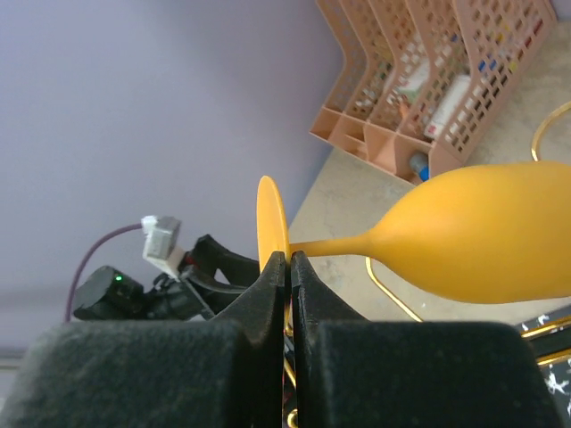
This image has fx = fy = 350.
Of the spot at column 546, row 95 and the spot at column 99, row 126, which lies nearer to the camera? spot at column 546, row 95
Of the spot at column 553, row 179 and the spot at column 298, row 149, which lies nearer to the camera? spot at column 553, row 179
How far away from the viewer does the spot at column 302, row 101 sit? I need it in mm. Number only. 810
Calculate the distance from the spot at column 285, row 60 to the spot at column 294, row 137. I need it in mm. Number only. 173
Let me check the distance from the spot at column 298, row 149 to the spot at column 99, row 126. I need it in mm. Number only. 430
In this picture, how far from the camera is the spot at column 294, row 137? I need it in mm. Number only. 840
